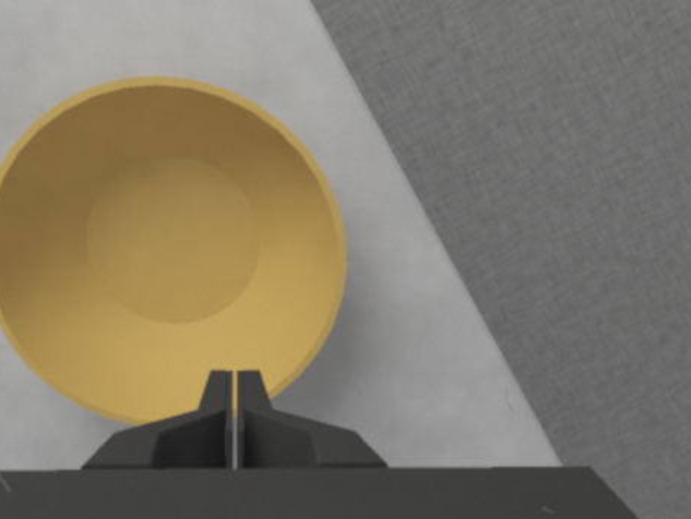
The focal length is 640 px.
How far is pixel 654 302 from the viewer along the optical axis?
1026mm

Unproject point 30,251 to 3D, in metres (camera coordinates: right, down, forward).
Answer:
(-0.123, -0.003, 0.235)

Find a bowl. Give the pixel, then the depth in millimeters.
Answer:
(161, 246), 257 millimeters

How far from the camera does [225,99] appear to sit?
0.214 metres

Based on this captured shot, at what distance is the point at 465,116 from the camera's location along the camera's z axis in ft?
2.968

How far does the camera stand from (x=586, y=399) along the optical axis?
41.74 inches

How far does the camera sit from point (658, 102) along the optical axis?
36.94 inches

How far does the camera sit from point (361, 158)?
26.3 cm

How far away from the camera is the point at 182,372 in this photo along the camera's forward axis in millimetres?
260

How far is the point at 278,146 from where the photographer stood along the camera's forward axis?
229 mm

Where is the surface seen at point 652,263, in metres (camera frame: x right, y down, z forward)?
(0.435, 0.005, 1.007)
